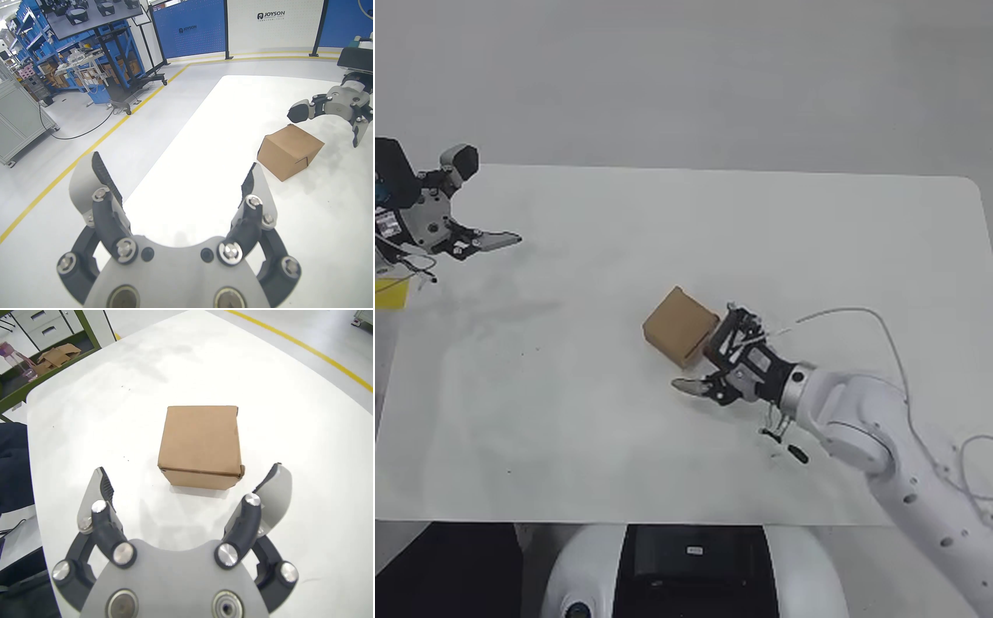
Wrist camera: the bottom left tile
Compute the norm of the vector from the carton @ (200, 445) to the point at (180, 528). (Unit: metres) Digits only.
0.121
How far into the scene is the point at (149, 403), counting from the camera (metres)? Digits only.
0.283
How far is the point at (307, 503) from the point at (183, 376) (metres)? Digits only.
0.319
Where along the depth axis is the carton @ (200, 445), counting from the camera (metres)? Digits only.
0.144
